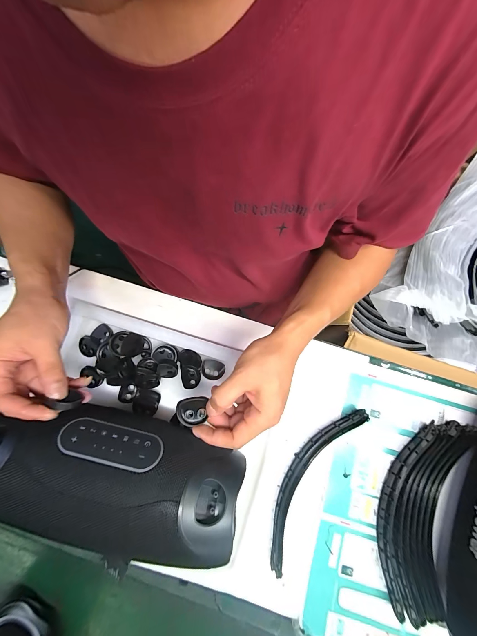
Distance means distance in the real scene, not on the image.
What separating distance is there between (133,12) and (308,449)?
445 mm

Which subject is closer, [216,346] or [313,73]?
[313,73]

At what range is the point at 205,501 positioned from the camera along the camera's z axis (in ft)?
0.80

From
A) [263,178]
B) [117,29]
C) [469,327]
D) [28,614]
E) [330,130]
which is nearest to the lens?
[117,29]

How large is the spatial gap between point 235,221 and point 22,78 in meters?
0.17

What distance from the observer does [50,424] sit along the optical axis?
25.9 centimetres

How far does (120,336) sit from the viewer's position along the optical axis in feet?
1.21

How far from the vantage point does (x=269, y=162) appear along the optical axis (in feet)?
0.60

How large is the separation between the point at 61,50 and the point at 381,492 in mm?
557

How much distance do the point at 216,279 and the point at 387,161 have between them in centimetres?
21.2

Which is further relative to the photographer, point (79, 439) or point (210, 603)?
point (210, 603)

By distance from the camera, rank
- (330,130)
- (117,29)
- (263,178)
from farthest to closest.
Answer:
(263,178) → (330,130) → (117,29)

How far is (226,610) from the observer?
32.7cm

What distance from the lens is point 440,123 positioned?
0.18 metres

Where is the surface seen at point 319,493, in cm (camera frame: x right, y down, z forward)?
(11.9, 25.7, 36.1)

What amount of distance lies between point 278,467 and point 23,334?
1.201 ft

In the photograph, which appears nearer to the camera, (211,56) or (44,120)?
(211,56)

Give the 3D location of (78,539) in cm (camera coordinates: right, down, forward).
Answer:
(-16.0, 22.1, 24.7)

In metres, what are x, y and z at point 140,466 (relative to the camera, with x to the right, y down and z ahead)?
(-0.097, 0.147, 0.246)

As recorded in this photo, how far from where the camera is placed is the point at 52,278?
29.3 cm

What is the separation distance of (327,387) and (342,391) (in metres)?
0.02

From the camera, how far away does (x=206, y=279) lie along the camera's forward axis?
33.2 cm

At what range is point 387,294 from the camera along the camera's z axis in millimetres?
507
